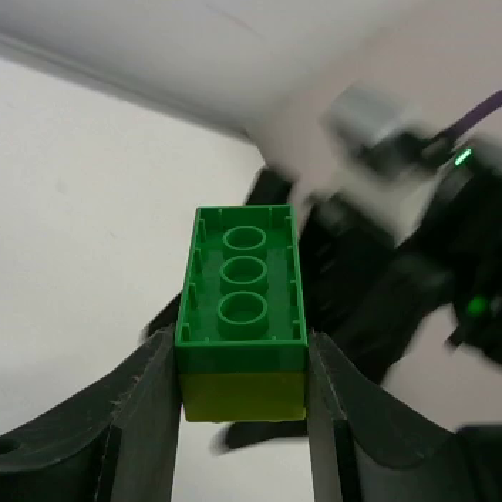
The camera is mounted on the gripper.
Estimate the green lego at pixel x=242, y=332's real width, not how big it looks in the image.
~3.0 centimetres

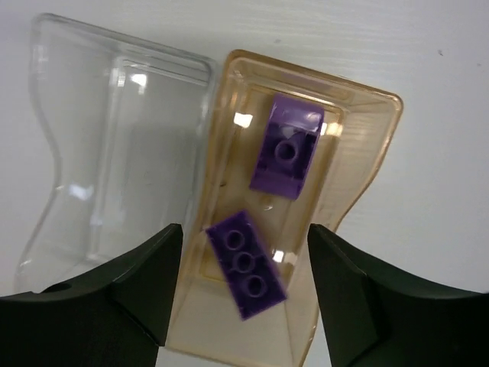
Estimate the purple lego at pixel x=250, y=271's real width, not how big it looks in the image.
~3.0 centimetres

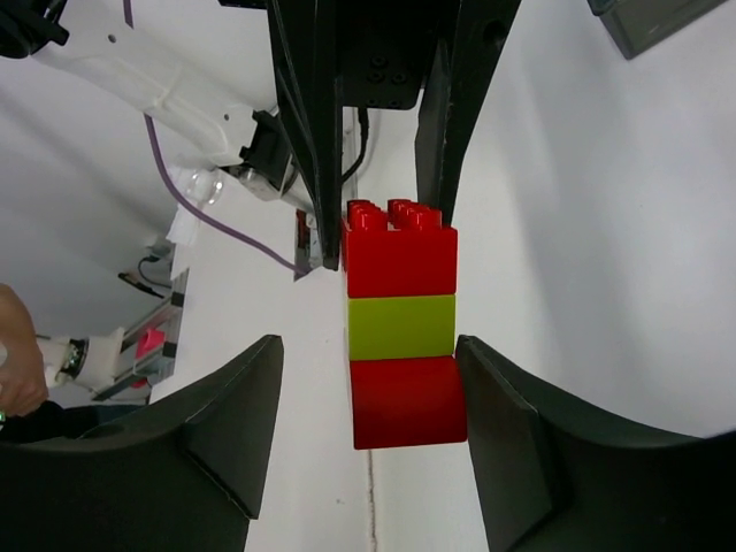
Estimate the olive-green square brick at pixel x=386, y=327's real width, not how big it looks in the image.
~1.8 centimetres

